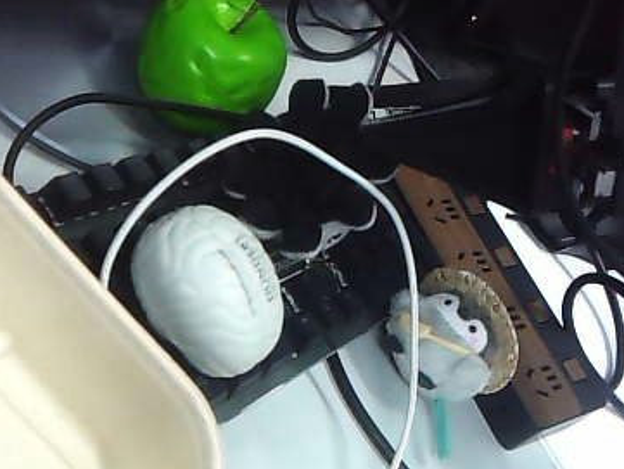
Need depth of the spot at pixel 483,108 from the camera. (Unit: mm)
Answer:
Approx. 354 millimetres
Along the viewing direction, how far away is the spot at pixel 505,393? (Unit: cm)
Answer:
Approx. 46.6 centimetres
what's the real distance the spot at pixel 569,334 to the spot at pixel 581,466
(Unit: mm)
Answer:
Approx. 84 millimetres
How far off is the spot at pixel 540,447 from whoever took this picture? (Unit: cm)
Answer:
Approx. 49.1 centimetres
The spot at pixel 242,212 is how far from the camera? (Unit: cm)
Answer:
Approx. 38.7 centimetres
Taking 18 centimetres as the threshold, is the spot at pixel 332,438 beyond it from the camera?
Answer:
Yes
